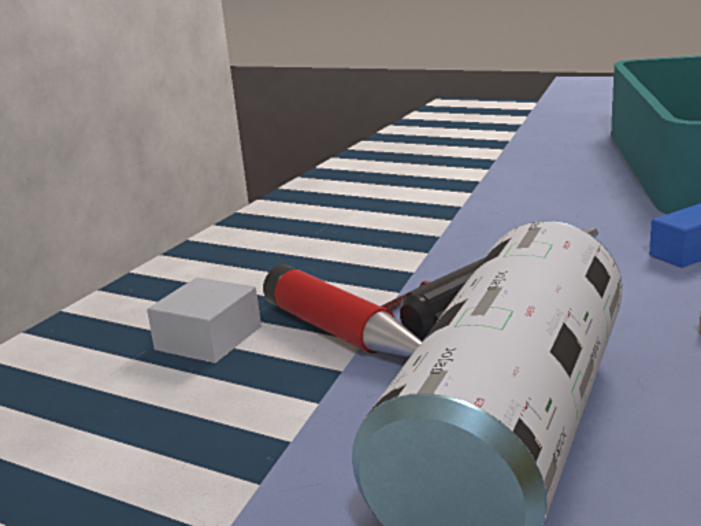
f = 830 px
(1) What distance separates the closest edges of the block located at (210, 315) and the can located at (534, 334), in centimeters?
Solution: 9.7 cm.
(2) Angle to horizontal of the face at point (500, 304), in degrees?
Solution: 0 deg.
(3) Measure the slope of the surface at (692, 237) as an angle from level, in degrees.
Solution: 89 deg.
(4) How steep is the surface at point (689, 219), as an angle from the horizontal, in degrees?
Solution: 1 deg.
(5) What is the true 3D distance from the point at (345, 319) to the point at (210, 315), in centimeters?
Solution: 5.5 cm.
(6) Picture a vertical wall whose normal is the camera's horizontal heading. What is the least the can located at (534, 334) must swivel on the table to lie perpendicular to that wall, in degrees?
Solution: 27 deg.
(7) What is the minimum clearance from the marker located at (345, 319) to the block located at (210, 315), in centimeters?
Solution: 1.1 cm.
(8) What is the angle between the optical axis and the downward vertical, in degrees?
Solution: 67 deg.
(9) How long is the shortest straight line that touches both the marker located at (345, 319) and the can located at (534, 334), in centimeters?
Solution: 0.9 cm.
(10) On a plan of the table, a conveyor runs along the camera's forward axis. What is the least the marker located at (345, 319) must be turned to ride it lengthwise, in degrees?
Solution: 38 deg.
